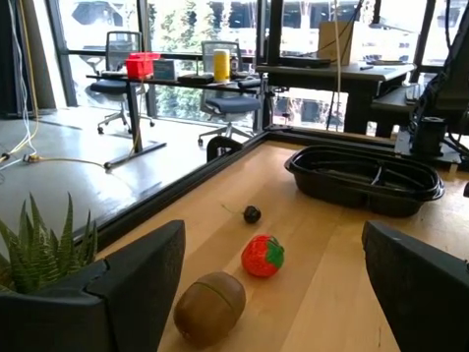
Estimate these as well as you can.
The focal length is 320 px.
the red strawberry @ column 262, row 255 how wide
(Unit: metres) Close to 0.045 meters.
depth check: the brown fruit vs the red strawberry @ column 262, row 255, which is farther the red strawberry
